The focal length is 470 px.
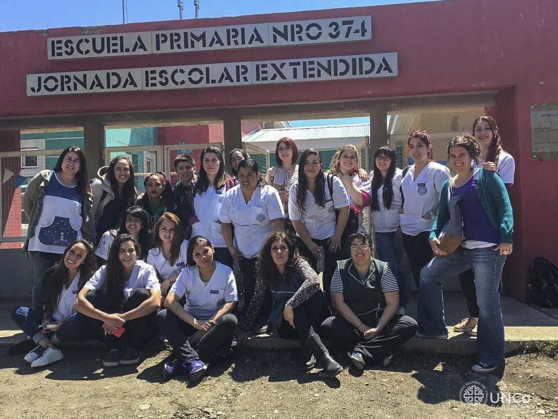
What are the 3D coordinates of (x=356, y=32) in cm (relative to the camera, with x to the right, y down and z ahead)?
(97, -222, 589)

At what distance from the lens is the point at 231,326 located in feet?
13.3

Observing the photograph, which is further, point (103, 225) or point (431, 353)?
point (103, 225)

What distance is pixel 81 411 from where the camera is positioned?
338 centimetres

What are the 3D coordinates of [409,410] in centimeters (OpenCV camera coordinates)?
(90, 139, 326)

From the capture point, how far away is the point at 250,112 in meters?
6.50

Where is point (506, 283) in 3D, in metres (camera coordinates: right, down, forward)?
(2.91, 0.95, 6.01)

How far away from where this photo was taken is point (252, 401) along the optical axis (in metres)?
3.47

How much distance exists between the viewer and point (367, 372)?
3.82 m

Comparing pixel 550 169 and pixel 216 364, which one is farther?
pixel 550 169

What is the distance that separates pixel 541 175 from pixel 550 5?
2.06 m

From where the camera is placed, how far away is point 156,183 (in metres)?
4.99

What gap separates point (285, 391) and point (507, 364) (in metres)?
1.89

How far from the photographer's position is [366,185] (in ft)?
15.7

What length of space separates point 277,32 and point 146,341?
4.03 m

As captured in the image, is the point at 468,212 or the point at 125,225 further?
the point at 125,225

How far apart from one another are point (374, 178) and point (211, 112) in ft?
9.25

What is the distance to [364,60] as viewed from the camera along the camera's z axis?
231 inches

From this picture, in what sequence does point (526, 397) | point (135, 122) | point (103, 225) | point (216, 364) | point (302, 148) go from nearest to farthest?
point (526, 397), point (216, 364), point (103, 225), point (135, 122), point (302, 148)

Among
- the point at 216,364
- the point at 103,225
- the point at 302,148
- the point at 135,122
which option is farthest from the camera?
the point at 302,148

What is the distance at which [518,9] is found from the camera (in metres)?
5.73

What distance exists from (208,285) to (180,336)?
0.52 metres

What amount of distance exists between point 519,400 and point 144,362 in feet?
10.1
